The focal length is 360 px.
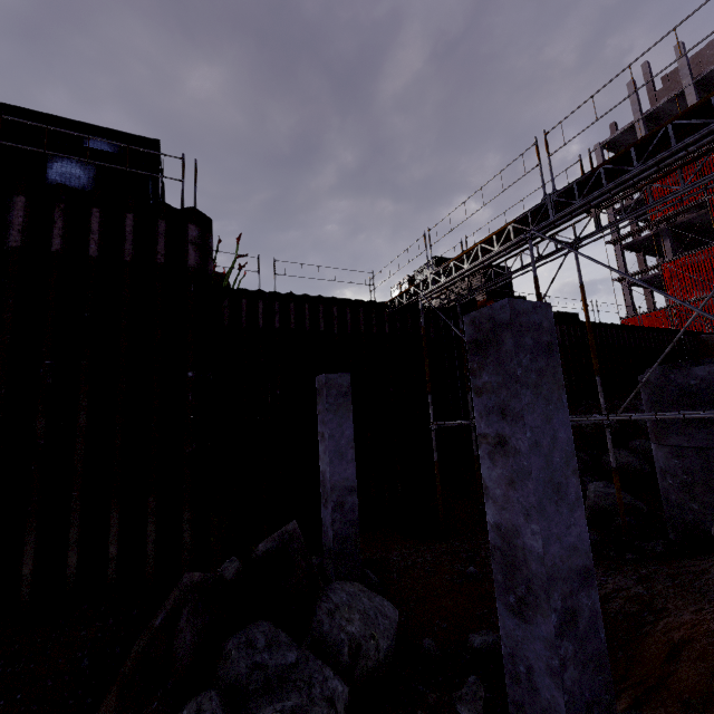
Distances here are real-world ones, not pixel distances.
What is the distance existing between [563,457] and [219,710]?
12.1 ft

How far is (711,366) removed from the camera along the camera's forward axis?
6516mm

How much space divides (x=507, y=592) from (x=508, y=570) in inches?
8.3

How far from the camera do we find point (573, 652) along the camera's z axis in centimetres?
290

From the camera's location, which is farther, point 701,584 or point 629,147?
point 629,147

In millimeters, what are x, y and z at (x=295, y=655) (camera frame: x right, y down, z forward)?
(-639, 3079, 3684)

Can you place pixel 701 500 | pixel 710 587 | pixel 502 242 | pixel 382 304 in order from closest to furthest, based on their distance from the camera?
1. pixel 710 587
2. pixel 701 500
3. pixel 502 242
4. pixel 382 304

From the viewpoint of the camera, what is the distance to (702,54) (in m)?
37.4

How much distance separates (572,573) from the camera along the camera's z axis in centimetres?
305

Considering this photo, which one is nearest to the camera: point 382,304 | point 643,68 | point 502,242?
point 502,242

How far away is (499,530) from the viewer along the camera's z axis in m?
3.37

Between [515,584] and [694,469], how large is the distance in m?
6.09

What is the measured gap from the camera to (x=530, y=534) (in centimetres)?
306

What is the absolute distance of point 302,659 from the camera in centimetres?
366

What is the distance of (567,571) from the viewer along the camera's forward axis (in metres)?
3.03

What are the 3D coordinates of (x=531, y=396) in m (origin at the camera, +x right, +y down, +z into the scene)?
(1.58, 0.36, 3.23)

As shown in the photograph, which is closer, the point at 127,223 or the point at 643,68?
the point at 127,223

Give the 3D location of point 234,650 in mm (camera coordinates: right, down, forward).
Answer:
(-1235, 2972, 3609)

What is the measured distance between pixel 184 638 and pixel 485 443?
3.84 m

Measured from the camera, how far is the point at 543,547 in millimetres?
2967

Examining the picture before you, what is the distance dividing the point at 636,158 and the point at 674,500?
6.57 metres

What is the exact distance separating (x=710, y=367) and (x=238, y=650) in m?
8.65
